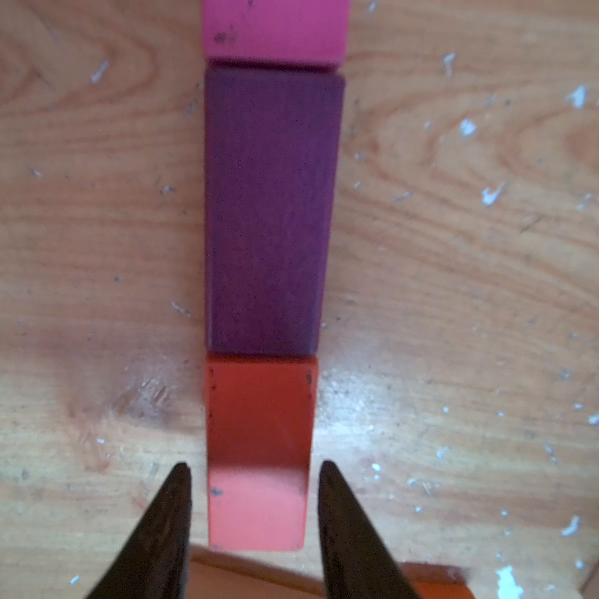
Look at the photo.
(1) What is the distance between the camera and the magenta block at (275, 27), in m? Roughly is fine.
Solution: The magenta block at (275, 27) sits about 0.07 m away.
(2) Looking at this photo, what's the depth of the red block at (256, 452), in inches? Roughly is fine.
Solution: Depth: 3 in.
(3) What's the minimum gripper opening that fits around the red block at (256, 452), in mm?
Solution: I'd estimate 27 mm.
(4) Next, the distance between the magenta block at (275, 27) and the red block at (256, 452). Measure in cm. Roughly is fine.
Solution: Estimated: 9 cm.
